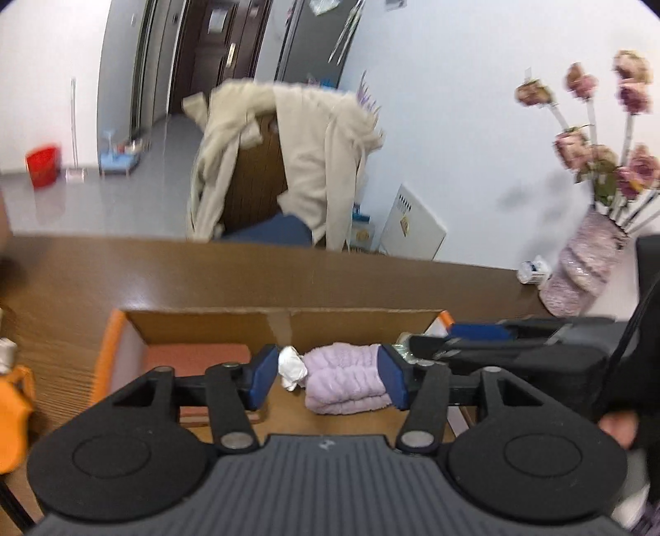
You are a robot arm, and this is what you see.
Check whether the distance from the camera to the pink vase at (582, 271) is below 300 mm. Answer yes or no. No
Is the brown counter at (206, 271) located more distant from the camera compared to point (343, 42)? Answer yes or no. No
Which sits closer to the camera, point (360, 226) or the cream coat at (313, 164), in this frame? The cream coat at (313, 164)
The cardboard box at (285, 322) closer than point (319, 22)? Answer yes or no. Yes
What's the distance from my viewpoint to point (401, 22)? 131.8 cm
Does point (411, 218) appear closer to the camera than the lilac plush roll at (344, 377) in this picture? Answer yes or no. No
